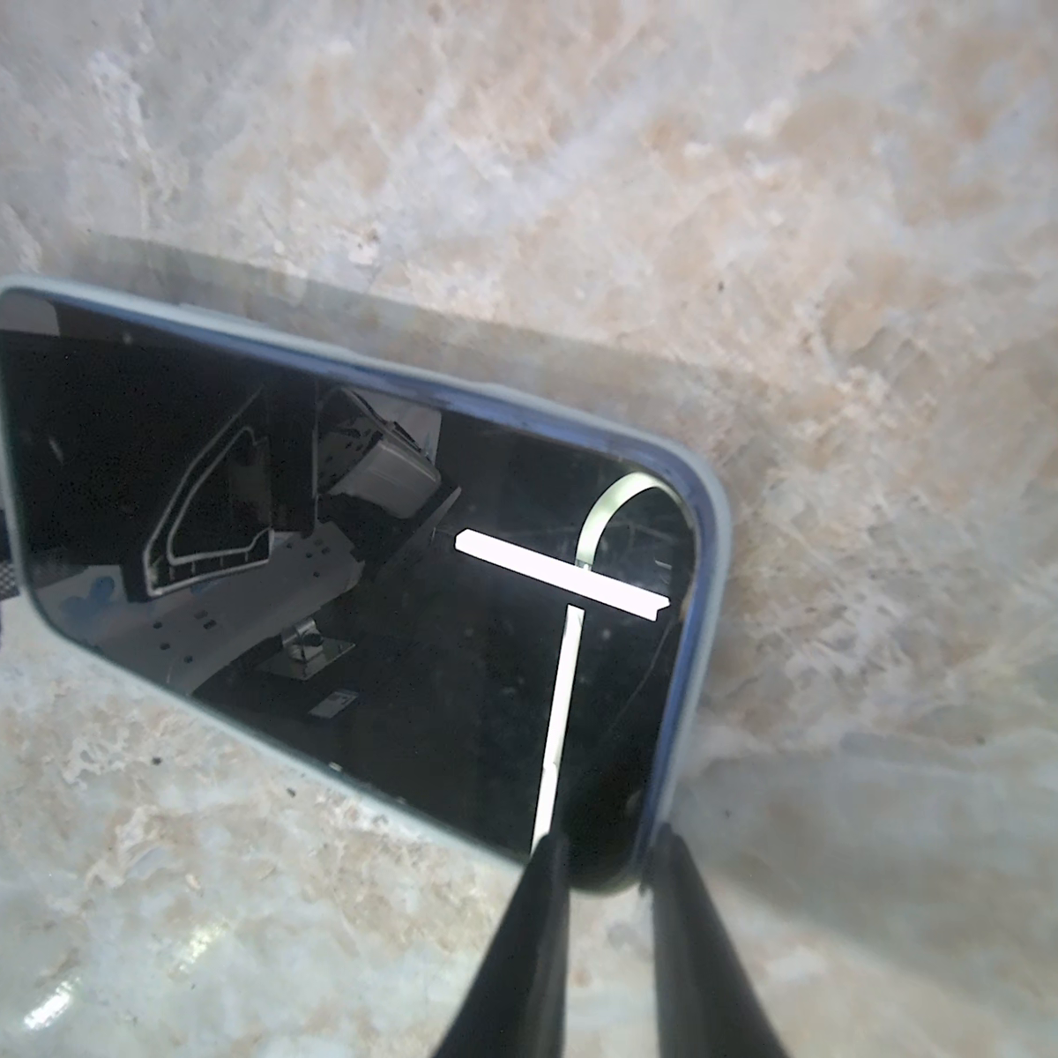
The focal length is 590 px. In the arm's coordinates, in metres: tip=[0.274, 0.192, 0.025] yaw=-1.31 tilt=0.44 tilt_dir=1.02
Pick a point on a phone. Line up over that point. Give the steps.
Phone: pixel (411, 567)
Going straight down, the gripper lands at: (617, 839)
Gap right in the picture ~ -0.039 m
Gap up in the picture ~ 0.043 m
Picture right, in the arm's axes = (cos(yaw), sin(yaw)) = (cos(-1.31), sin(-1.31)) = (0.258, -0.966)
Picture up, in the arm's axes = (-sin(yaw), cos(yaw)) = (0.966, 0.258)
Move = gap right * picture right + gap up * picture up = -0.039 * (0.258, -0.966) + 0.043 * (0.966, 0.258) = (0.031, 0.049) m
Goal = tip + move = (0.274, 0.192) + (0.031, 0.049) = (0.305, 0.241) m
Distance to move = sqrt(0.031**2 + 0.049**2) = 0.058 m
Lined up before moving (within 0.02 m)? 0.058 >= 0.02, so no
